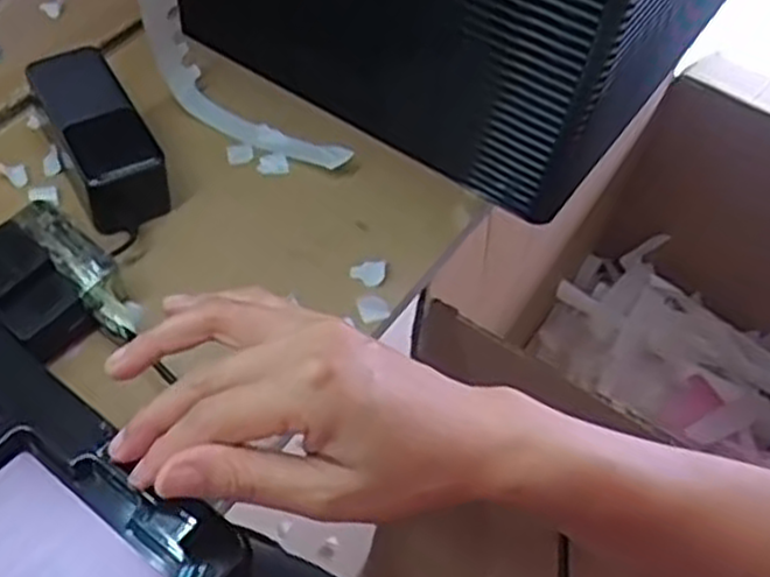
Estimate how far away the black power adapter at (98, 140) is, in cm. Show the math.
Opposite edges: (61, 53), (145, 222)
Real size: about 13.0 cm
Size in pixels = sqrt((145 - 61)^2 + (222 - 53)^2) = 189 px
Focal length: about 870 px
Distance from the camera = focal length * real size / size in pixels = 870 * 13.0 / 189 = 59.8 cm
